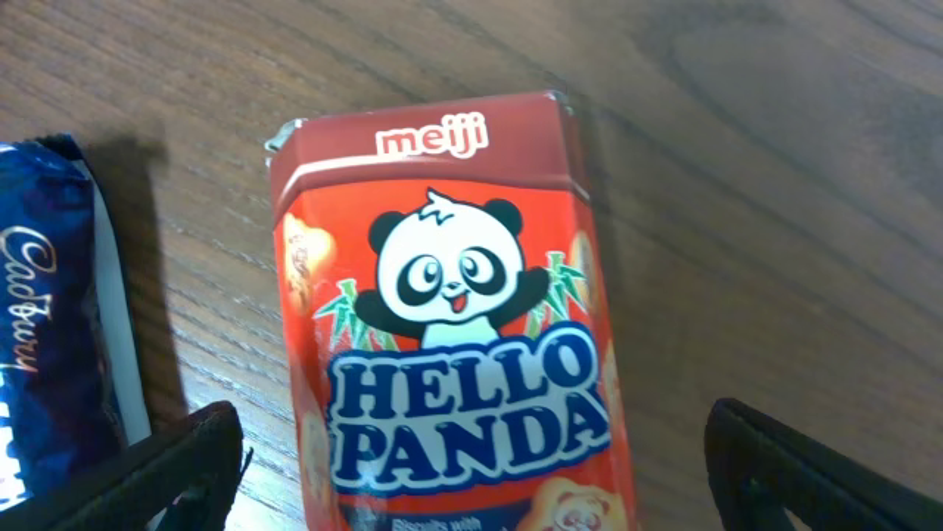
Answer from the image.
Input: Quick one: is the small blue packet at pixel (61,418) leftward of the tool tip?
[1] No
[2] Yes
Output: [2]
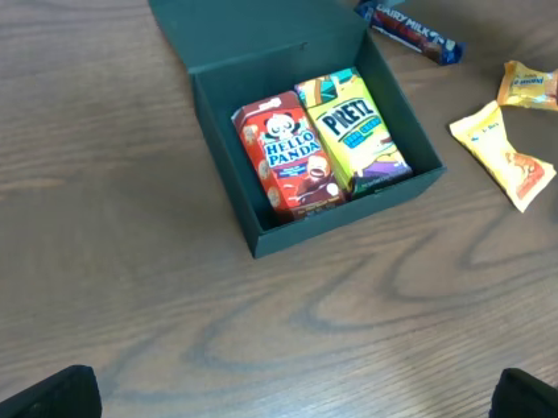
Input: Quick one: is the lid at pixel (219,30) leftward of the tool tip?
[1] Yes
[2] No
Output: [1]
